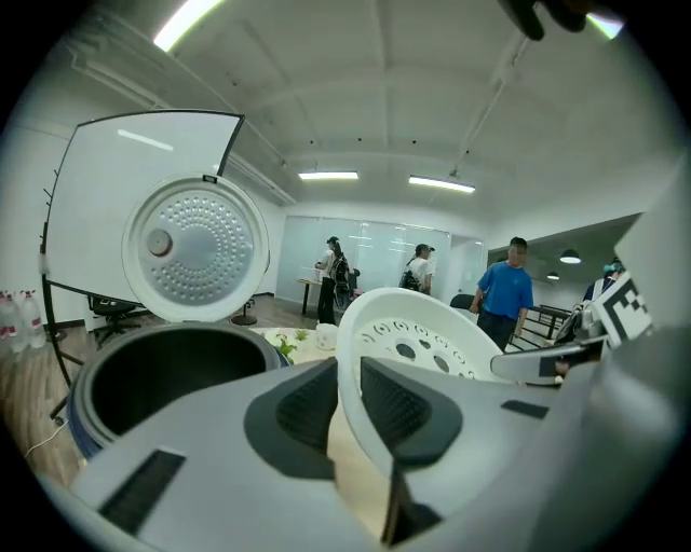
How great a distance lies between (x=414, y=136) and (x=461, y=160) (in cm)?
109.2

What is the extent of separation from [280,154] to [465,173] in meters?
3.818

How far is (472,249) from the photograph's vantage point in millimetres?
3687

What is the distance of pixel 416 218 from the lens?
11.978 feet

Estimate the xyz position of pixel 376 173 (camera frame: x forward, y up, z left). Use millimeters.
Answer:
(3592, 2638, -755)

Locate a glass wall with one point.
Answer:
(373, 243)

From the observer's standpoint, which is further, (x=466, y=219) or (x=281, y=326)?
(x=466, y=219)

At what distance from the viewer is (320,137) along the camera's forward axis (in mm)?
2774

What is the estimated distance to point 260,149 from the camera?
2.794m

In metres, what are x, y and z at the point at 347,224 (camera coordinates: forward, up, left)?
(4.000, 1.373, -0.032)

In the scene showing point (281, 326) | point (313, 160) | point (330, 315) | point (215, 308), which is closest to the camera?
point (215, 308)

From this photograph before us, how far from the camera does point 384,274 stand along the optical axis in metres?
3.814

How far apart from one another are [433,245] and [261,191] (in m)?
4.393

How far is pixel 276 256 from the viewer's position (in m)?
4.358

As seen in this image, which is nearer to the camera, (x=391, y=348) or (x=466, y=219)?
(x=391, y=348)

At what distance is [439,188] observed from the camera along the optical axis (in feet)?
11.191

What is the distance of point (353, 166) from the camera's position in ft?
11.375

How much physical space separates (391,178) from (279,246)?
3560 millimetres
